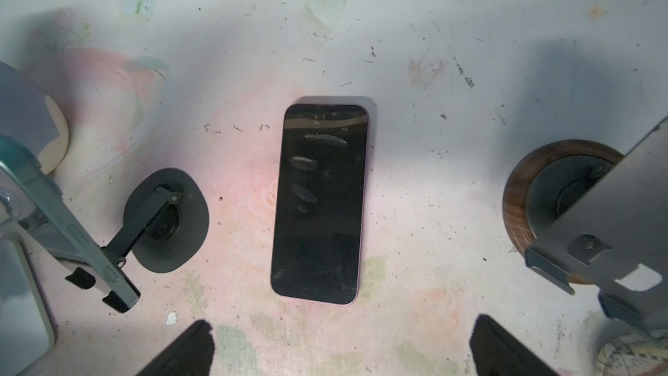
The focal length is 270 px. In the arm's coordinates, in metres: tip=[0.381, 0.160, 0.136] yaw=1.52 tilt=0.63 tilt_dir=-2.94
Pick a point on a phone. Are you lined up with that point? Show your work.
Phone: at (319, 201)
Spot straight below the gripper: (363, 267)
Offset right in the picture ~ -0.033 m
Offset up in the picture ~ 0.048 m
Picture right, in the arm's axes = (cos(yaw), sin(yaw)) = (cos(1.52), sin(1.52)) = (0.051, 0.999)
Picture up, in the arm's axes = (-sin(yaw), cos(yaw)) = (-0.999, 0.051)
Move = offset right * picture right + offset up * picture up = -0.033 * (0.051, 0.999) + 0.048 * (-0.999, 0.051) = (-0.050, -0.031) m
Target = tip + move = (0.381, 0.160) + (-0.050, -0.031) = (0.331, 0.129) m
Distance to move = sqrt((-0.050)**2 + (-0.031)**2) = 0.059 m
Lined up (within 0.02 m)? 0.059 >= 0.02, so no
